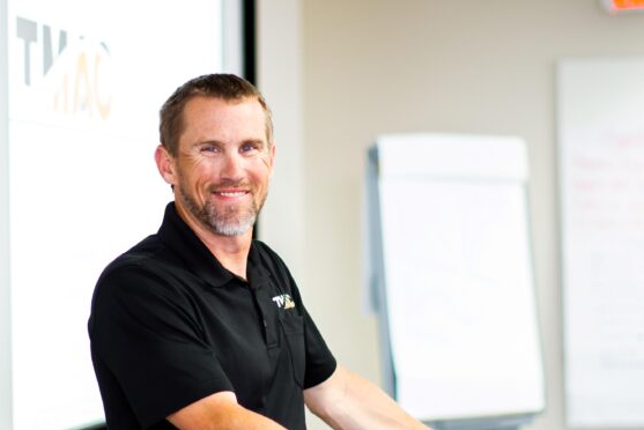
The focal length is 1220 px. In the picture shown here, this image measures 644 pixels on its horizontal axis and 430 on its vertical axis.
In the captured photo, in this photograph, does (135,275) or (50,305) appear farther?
(50,305)

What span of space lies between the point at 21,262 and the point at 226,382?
0.95 metres

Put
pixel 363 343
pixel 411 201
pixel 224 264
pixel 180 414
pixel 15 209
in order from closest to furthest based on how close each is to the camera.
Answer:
pixel 180 414 < pixel 224 264 < pixel 15 209 < pixel 411 201 < pixel 363 343

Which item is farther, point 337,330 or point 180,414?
point 337,330

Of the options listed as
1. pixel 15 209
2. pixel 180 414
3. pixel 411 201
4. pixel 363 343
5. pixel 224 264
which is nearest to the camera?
pixel 180 414

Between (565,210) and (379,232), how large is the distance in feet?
3.76

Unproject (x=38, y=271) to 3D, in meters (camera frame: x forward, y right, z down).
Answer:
(2.49, -0.59, 0.12)

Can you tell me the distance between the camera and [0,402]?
232 cm

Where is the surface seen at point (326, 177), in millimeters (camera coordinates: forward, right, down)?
(5105, 18, -157)

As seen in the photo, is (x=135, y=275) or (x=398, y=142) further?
(x=398, y=142)

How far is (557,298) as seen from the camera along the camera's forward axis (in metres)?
5.04

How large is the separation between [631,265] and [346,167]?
47.8 inches

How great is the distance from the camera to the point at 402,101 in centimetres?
508

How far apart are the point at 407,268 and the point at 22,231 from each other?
1981mm

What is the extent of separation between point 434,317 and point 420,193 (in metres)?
0.43

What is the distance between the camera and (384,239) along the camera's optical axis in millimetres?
4136

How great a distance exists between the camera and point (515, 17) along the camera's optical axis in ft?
16.6

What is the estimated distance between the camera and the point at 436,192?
429cm

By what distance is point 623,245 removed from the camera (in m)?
4.97

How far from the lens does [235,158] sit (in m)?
1.83

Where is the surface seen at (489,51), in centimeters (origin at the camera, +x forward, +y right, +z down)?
(506, 68, -67)

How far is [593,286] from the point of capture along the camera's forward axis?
4.98 metres

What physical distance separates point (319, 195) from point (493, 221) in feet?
3.20
